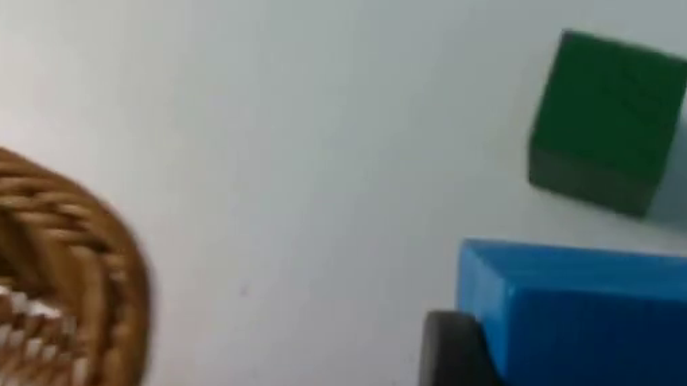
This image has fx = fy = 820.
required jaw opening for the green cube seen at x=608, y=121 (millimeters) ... 49
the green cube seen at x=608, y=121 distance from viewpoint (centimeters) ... 30.9
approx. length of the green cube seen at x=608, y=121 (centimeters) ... 6.9
